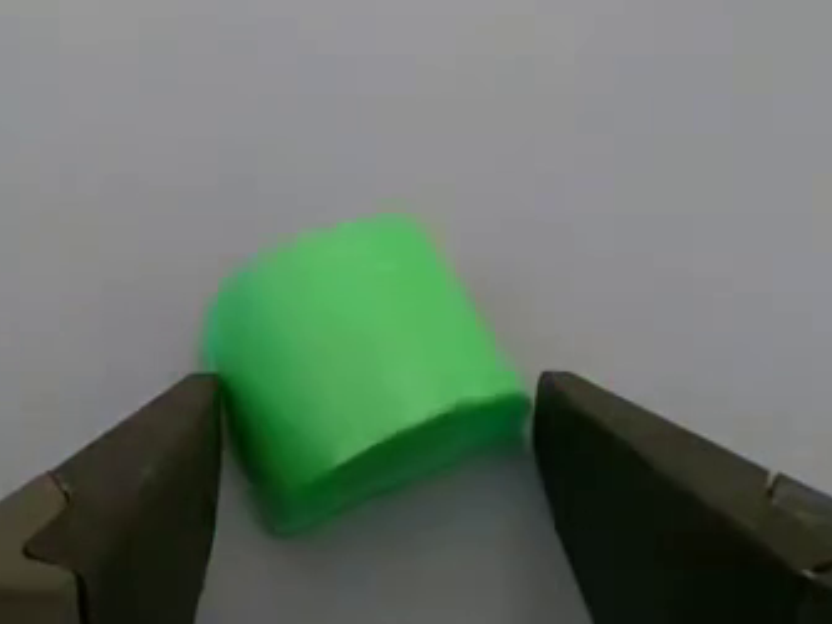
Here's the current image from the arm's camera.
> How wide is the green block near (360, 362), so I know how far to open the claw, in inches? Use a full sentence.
The green block near (360, 362) is approximately 1.3 in in width.
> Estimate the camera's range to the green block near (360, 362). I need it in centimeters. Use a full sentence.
In camera coordinates, the green block near (360, 362) has a depth of 9.3 cm.
